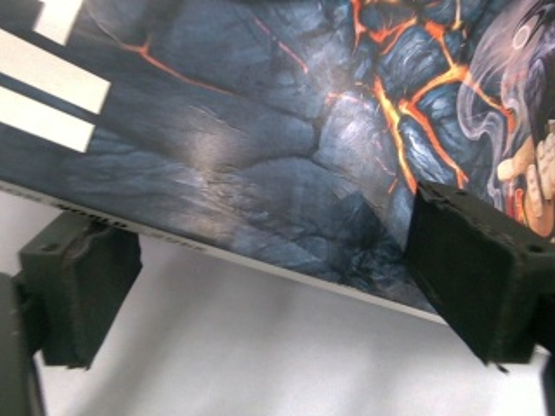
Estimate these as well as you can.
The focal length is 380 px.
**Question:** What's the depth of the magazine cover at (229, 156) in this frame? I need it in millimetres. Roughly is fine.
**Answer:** It's about 78 millimeters away.

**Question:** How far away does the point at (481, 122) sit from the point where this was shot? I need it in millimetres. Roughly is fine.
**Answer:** 115 millimeters or so.

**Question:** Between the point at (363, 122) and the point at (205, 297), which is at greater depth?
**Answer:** The point at (205, 297), I'd say.

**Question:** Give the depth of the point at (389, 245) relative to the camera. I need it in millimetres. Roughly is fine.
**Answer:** Looks like 98 millimeters.

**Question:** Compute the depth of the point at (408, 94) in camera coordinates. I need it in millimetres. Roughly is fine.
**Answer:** The camera is 101 millimeters from the point at (408, 94).

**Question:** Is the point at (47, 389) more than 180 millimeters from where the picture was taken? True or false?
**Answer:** false

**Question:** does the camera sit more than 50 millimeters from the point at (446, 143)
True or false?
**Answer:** true

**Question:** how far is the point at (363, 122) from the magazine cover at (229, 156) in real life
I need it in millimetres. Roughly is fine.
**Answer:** I'd say 37 millimeters.

